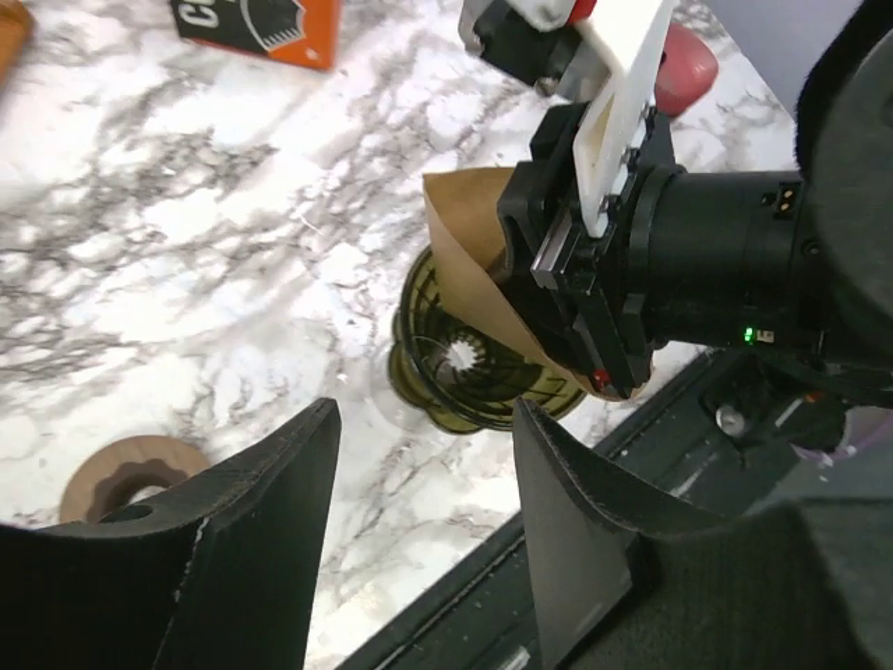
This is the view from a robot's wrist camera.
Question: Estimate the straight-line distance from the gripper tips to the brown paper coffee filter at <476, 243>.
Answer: 11.3 cm away.

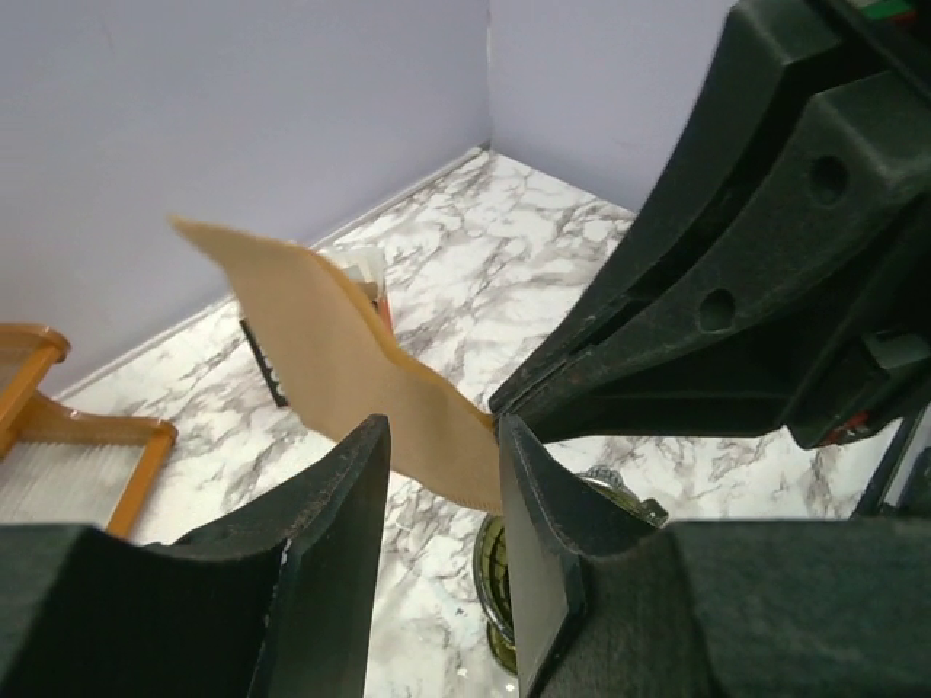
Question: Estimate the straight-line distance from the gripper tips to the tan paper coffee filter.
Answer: 5.3 cm away.

